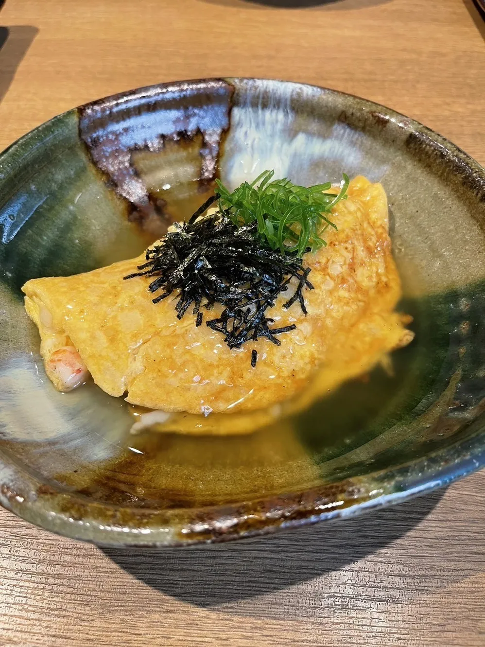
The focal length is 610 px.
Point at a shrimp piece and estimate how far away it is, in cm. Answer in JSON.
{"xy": [66, 369], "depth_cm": 24.0}
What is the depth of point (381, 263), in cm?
28.0
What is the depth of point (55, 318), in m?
0.24
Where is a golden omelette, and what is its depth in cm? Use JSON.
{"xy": [200, 355], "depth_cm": 24.1}
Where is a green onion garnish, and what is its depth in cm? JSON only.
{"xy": [283, 211], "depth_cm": 25.0}
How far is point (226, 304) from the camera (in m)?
0.24
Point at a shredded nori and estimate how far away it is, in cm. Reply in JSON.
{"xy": [225, 276], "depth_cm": 24.2}
